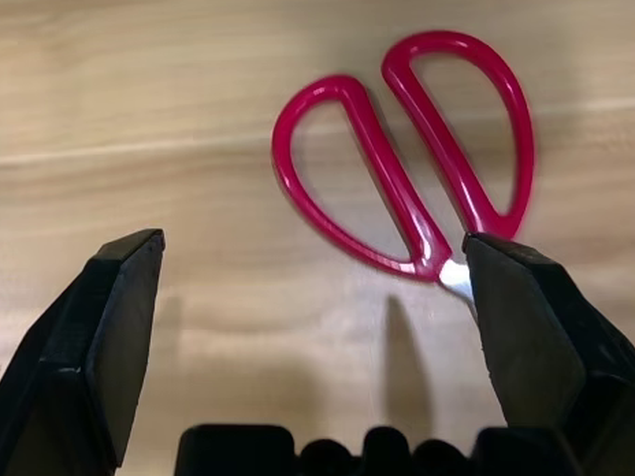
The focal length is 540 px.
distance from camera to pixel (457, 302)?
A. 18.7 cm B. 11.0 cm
A.
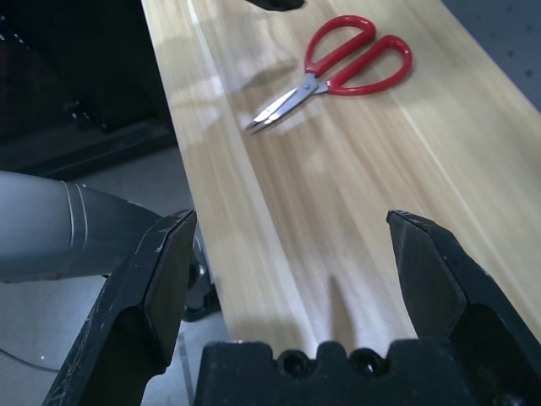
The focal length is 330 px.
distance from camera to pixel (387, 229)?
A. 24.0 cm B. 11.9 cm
A.
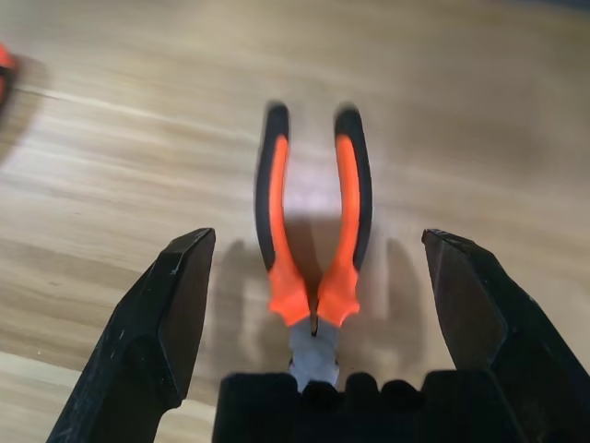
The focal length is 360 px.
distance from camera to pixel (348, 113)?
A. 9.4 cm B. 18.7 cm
B.
